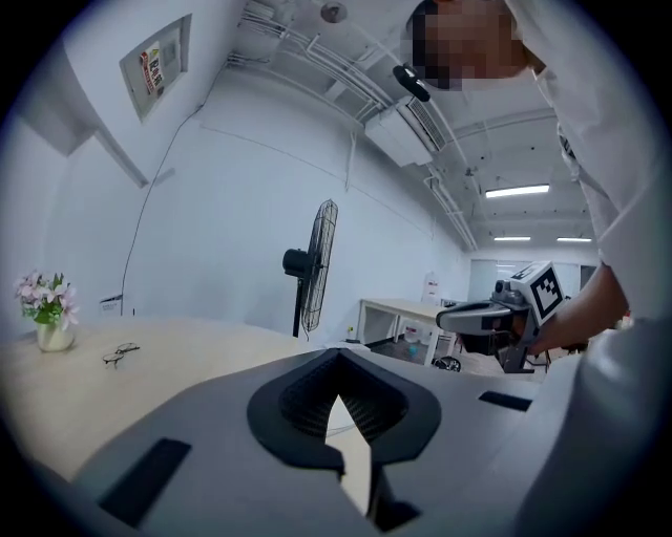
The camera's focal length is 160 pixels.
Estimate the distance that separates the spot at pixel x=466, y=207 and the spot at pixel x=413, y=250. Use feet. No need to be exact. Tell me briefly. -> Approximately 11 feet.
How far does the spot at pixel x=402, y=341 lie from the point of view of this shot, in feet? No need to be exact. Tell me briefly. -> Somewhere near 9 feet.
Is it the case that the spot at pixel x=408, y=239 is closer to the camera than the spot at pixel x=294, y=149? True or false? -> false
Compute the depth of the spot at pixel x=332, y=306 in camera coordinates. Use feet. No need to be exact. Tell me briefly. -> I'd say 6 feet.
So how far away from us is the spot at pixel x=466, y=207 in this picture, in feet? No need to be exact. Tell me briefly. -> It's about 13 feet away.
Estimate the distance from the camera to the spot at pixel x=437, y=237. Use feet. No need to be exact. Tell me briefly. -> I'd say 12 feet.
